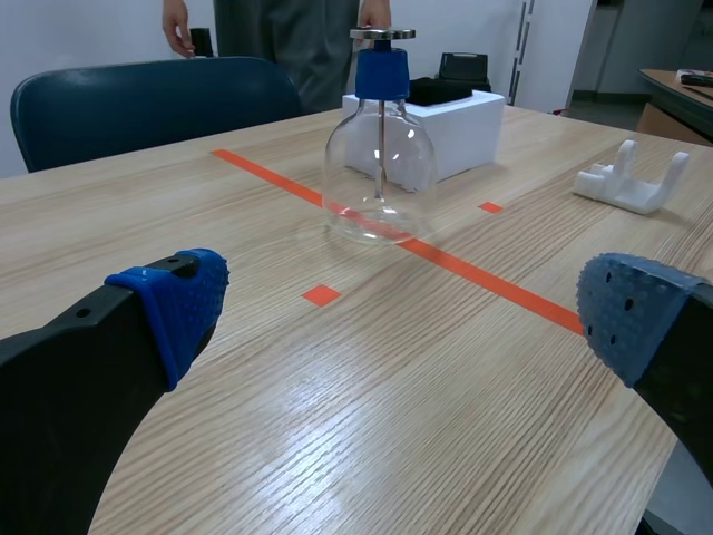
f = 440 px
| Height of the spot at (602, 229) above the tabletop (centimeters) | 0.0 |
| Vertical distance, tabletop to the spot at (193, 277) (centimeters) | 12.5 |
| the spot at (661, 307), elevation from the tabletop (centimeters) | 13.1 |
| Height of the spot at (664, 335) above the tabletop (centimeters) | 12.6 |
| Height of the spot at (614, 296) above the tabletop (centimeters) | 12.5 |
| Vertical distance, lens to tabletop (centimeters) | 17.8 |
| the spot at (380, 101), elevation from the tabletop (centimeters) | 11.1 |
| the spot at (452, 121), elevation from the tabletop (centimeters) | 6.5 |
